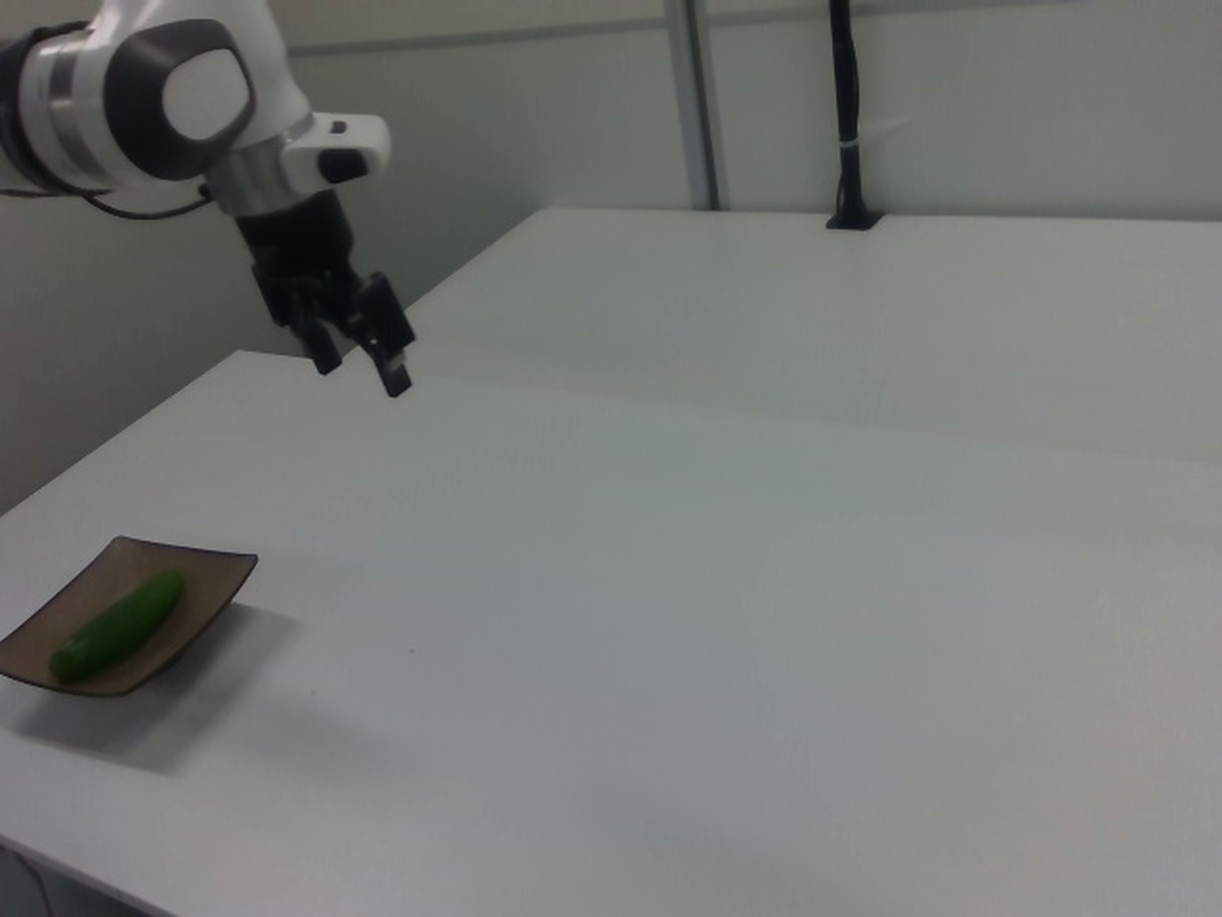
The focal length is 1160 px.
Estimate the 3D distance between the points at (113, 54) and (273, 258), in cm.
19.3
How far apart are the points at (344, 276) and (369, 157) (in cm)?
9.7
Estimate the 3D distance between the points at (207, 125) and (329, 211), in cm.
13.9
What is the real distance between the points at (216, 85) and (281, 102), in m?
0.076
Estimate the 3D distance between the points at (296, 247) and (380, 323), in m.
0.080
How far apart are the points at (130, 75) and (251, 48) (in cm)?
10.3
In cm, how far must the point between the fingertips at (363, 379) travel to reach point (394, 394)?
5.0
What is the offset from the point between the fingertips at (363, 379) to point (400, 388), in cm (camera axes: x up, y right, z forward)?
-1.0, 3.7, -4.1
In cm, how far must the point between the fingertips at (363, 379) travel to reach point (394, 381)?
5.7
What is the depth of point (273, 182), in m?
0.797
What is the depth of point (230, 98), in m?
0.722
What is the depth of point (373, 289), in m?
0.844
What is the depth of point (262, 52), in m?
0.763
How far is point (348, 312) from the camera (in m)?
0.877
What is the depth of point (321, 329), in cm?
95.2
